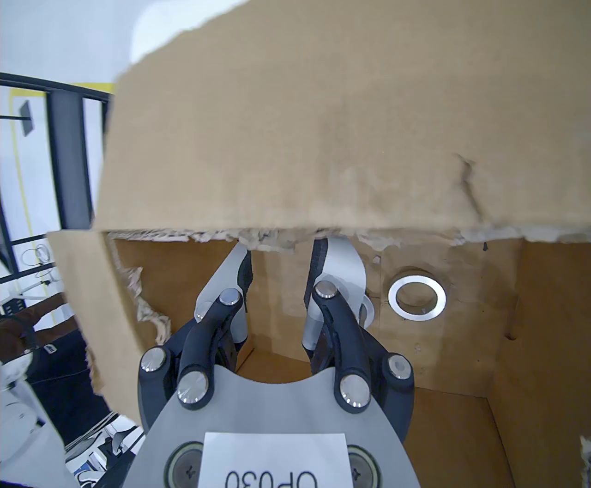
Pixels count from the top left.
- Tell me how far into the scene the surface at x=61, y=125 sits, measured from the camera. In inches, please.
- Around 37.3in.
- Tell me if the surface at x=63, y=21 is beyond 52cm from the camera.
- yes
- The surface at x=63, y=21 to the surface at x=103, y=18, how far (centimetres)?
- Estimated: 47.1cm.
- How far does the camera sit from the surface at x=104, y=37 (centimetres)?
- Somewhere near 113.3cm.
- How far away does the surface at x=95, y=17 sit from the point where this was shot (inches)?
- The camera is 44.3in from the surface at x=95, y=17.
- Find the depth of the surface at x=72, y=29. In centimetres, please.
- I'd say 121.8cm.
